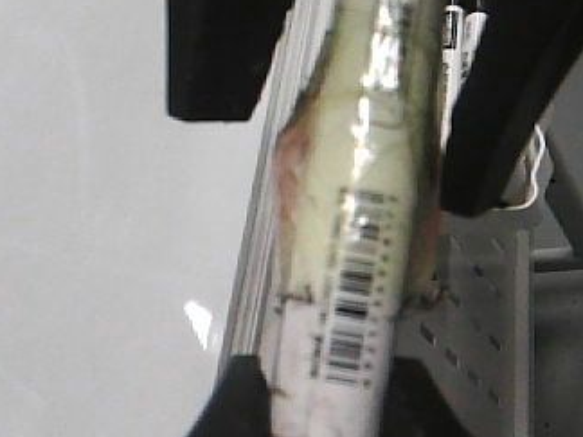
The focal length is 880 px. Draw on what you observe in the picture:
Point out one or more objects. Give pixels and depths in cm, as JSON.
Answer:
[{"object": "marker", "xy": [362, 189], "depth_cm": 10.3}]

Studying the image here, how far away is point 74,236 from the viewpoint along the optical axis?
0.897ft

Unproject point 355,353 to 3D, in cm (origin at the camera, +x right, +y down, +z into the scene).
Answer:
(0.7, 1.6, 10.3)

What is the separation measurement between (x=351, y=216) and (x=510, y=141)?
0.025m

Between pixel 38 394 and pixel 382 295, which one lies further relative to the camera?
pixel 38 394

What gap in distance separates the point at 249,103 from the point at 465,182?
36 millimetres

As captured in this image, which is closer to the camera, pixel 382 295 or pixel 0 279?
pixel 382 295

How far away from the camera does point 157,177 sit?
28.9 centimetres

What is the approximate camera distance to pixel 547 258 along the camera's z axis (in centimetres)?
109.8

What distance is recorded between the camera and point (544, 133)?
0.518 metres

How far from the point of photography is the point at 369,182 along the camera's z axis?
0.103m

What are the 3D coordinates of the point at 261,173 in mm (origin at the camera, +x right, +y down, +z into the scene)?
(-10, -15, 299)

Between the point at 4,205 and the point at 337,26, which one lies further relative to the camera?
the point at 4,205

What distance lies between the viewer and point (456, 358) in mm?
592

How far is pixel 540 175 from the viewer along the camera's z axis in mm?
480

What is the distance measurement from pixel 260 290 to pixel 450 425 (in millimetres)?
185

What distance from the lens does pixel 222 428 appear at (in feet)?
0.305

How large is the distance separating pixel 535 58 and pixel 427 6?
0.60 inches
